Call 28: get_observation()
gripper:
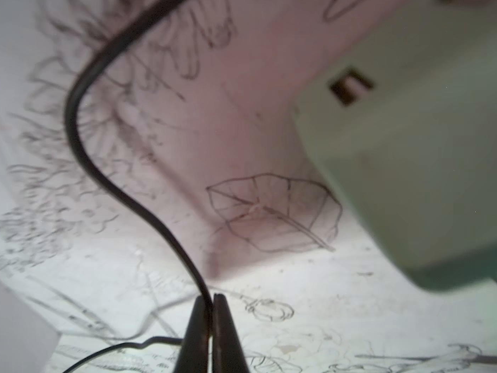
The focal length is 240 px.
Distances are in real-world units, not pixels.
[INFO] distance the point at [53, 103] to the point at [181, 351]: 2.9 inches
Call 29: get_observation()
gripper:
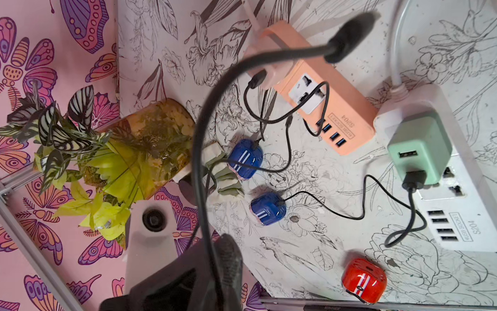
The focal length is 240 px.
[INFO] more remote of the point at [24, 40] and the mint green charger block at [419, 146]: the point at [24, 40]
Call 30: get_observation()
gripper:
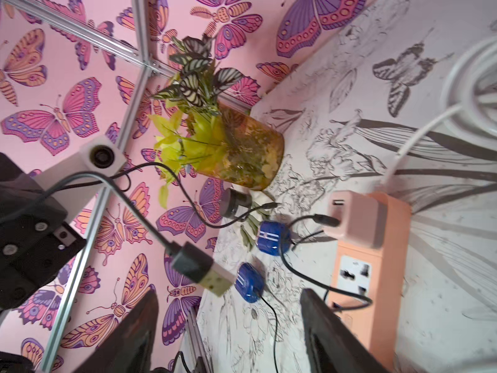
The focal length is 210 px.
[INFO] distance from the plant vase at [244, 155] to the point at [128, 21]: 20.5 inches
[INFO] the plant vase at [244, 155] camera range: 17.3 inches
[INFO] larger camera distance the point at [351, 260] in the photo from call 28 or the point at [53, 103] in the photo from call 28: the point at [351, 260] in the photo from call 28
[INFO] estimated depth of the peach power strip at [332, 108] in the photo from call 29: 10.7 inches
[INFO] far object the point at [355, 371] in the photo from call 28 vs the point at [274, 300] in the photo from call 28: the point at [355, 371] in the photo from call 28
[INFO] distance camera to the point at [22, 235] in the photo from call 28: 3.4 inches
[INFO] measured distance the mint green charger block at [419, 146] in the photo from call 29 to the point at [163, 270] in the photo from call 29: 7.9 inches
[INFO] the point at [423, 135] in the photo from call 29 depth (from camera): 7.8 inches
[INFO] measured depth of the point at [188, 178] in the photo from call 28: 2.8 inches
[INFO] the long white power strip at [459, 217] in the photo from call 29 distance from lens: 9.9 inches
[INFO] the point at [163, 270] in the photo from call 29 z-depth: 5.2 inches
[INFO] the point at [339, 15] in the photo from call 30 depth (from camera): 16.4 inches
